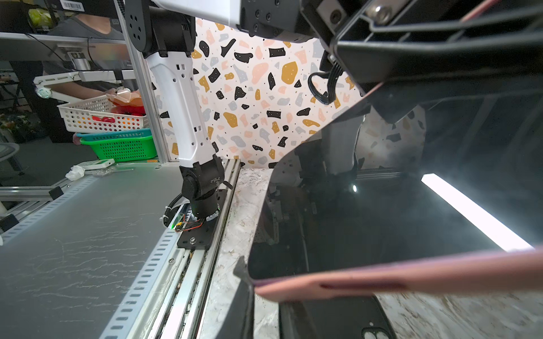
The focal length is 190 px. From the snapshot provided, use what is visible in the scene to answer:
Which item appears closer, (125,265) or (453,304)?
(453,304)

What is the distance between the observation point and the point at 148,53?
0.314 metres

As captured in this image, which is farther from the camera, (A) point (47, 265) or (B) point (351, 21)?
(A) point (47, 265)

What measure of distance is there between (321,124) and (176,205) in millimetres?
548

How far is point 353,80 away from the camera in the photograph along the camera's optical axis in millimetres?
100

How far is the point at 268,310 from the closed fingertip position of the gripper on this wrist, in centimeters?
26.5

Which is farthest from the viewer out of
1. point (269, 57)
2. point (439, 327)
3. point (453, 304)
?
point (269, 57)

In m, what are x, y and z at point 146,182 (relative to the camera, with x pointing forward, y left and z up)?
(0.619, 0.391, -0.046)

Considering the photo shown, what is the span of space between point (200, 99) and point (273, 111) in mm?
261

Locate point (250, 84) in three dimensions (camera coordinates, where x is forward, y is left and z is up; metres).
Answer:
(0.660, 0.060, 0.269)

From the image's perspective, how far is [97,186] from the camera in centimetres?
60.0

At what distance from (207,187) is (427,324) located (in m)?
0.429

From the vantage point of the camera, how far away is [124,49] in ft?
2.231

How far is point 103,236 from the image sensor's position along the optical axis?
0.431m

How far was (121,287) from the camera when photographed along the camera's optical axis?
33.3 centimetres

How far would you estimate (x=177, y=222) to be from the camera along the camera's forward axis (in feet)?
1.529

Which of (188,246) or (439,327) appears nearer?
(439,327)

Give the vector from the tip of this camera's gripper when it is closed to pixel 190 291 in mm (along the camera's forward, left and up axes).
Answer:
(235, 131, -151)

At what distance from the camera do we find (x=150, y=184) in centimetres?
60.6

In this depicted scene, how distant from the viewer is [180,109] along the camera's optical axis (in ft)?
1.125

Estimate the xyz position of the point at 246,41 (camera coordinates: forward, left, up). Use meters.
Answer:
(0.610, 0.067, 0.378)

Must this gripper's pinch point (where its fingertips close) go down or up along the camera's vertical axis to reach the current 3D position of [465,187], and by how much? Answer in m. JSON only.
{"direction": "up", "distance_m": 0.046}

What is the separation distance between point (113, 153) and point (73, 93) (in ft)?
1.512

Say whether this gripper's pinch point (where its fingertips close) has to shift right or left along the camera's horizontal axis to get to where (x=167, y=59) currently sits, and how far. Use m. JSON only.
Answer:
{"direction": "left", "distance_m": 0.161}

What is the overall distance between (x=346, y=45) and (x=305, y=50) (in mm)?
624

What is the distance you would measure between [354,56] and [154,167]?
770 mm

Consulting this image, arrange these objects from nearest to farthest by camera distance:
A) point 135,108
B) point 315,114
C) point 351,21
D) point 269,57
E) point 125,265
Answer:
1. point 351,21
2. point 125,265
3. point 269,57
4. point 315,114
5. point 135,108
